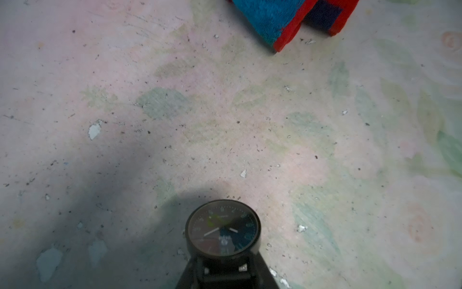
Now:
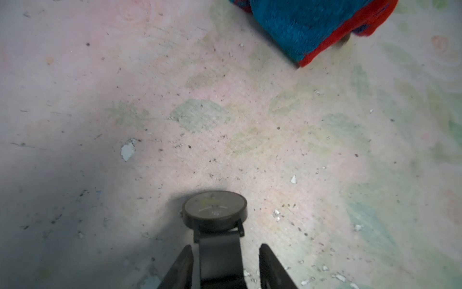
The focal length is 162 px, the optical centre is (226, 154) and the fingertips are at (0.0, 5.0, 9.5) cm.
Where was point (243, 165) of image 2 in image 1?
[196, 154]
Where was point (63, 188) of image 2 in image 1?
[38, 157]
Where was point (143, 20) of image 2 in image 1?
[125, 8]
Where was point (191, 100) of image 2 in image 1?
[157, 88]
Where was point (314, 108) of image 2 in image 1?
[280, 105]
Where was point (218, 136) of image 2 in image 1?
[177, 125]
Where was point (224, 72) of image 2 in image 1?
[194, 63]
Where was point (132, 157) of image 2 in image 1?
[98, 136]
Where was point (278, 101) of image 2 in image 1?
[243, 95]
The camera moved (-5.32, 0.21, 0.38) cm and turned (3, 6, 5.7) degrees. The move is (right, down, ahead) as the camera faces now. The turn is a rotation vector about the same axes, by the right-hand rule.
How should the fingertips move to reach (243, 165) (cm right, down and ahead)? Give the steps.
In image 1: (196, 154)
Lens distortion: small
Corrected for the turn = (196, 154) rotated by (-3, -6, -5.7) degrees = (179, 167)
Disparity in x = 179 − 243 = -64 px
Pixels from centre = 179 − 226 = -47 px
Depth = (focal length × move right − pixels from centre × move ahead) ÷ disparity = (162 × (-5.32) − (-47) × 0.38) ÷ (-64) = (-861.84 − (-17.86)) ÷ (-64) = -843.98 ÷ (-64) = 13.2 cm
Right of the camera = (x − centre x) × depth ÷ focal length = (243 − 226) × 13.2 ÷ 162 = 1.4 cm
Down from the camera = (y − centre y) × depth ÷ focal length = (165 − 154) × 13.2 ÷ 162 = 0.9 cm
From the fingertips = (right, down, depth) − fingertips = (1.4, 0.9, 13.2) − (0.0, 5.0, 9.5) = (1.4, -4.1, 3.7) cm
If I closed now, would that point be between the fingertips? no
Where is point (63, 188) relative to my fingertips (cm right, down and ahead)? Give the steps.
In image 1: (38, 157)
Lens distortion: small
Corrected for the turn = (38, 157) rotated by (-3, -6, -5.7) degrees = (-7, 189)
Disparity in x = -7 − 63 = -70 px
Pixels from centre = -7 − 226 = -233 px
Depth = (focal length × move right − pixels from centre × move ahead) ÷ disparity = (162 × (-5.32) − (-233) × 0.38) ÷ (-70) = (-861.84 − (-88.54)) ÷ (-70) = -773.3 ÷ (-70) = 11.0 cm
Right of the camera = (x − centre x) × depth ÷ focal length = (63 − 226) × 11.0 ÷ 162 = -11.1 cm
Down from the camera = (y − centre y) × depth ÷ focal length = (188 − 154) × 11.0 ÷ 162 = 2.3 cm
From the fingertips = (right, down, depth) − fingertips = (-11.1, 2.3, 11.0) − (0.0, 5.0, 9.5) = (-11.1, -2.7, 1.5) cm
If I closed now, would that point be between the fingertips? no
